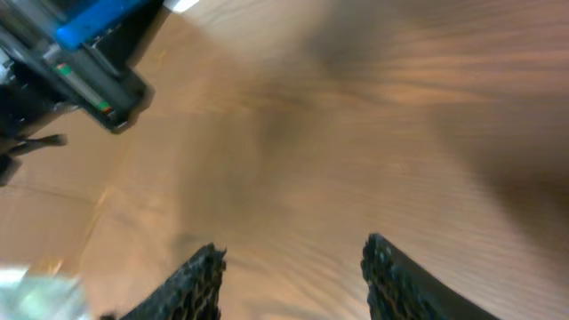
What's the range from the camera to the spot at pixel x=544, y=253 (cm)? 15.0 cm
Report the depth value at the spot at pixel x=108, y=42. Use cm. 13.6 cm
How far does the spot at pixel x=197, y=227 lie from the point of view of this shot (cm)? 40.1 cm
